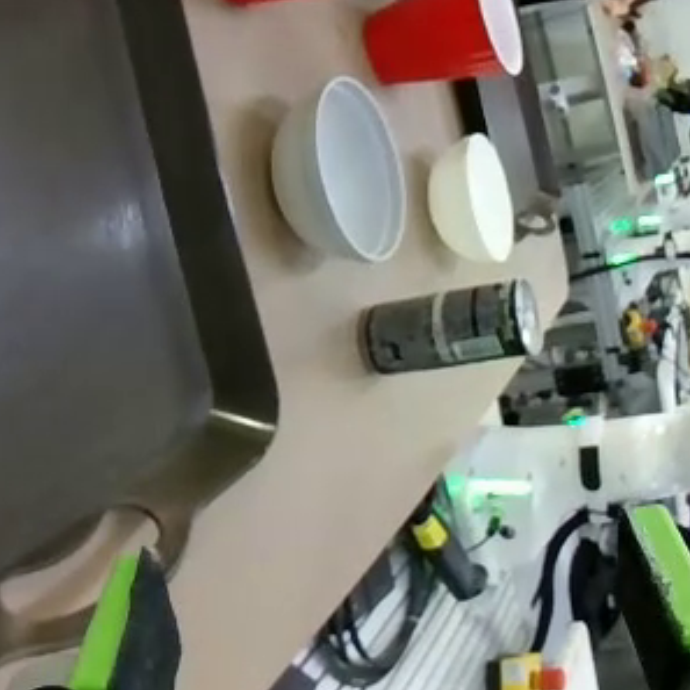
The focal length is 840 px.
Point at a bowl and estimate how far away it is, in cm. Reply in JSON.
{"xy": [349, 131], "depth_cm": 51.7}
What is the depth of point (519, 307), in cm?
51.8
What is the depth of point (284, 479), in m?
0.452
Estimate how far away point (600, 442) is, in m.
1.014
